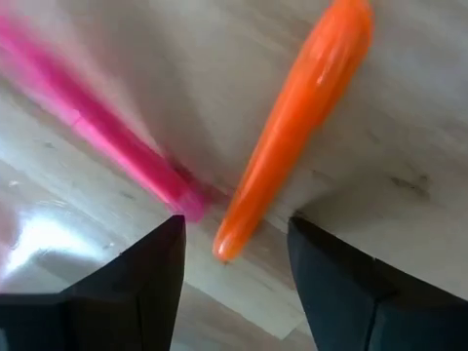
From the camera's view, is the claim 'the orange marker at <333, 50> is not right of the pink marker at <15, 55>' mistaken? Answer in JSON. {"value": "yes"}
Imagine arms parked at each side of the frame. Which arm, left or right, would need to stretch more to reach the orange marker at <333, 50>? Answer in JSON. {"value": "left"}
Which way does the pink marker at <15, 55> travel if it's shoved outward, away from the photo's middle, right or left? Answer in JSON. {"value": "left"}
